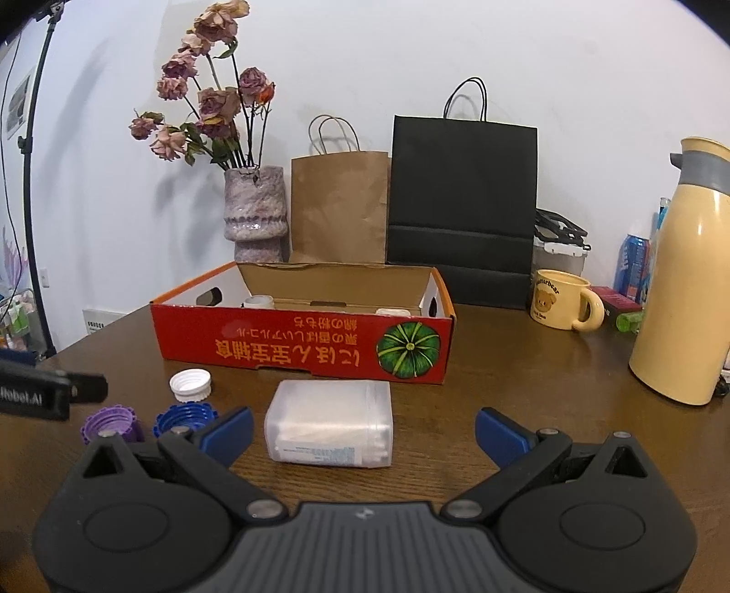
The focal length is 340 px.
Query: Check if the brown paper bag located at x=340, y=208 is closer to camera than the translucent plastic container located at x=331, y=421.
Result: Nope
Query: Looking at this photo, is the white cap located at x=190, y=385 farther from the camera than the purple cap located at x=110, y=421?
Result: Yep
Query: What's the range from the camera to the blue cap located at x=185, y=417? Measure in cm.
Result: 23.5 centimetres
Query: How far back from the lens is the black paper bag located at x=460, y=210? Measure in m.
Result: 0.520 metres
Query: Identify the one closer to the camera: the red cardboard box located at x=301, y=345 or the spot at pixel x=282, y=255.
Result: The red cardboard box located at x=301, y=345
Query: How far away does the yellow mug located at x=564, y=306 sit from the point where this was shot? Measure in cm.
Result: 45.1 centimetres
